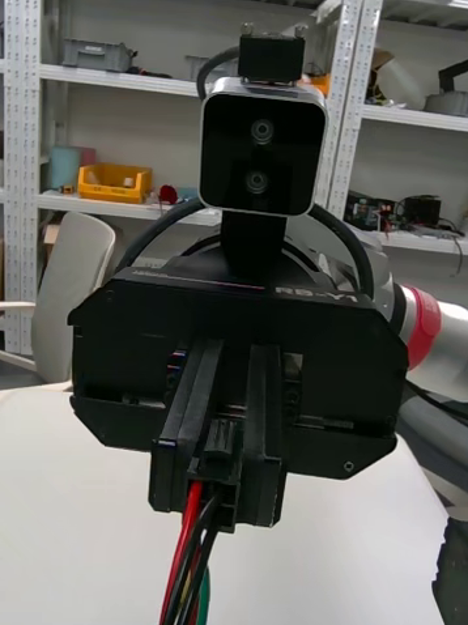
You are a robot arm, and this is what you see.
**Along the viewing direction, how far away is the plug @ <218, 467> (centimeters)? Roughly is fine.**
11 cm

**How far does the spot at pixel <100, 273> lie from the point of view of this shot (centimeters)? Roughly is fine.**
107 cm

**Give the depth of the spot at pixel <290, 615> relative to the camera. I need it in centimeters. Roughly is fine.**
57 cm

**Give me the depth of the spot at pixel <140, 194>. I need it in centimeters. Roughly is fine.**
252 cm

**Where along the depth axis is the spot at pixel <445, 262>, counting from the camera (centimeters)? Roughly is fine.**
316 cm

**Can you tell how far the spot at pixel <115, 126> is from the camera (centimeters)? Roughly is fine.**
285 cm

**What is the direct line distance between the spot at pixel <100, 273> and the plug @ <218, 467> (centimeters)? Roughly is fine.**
100 cm

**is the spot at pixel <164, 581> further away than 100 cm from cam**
no

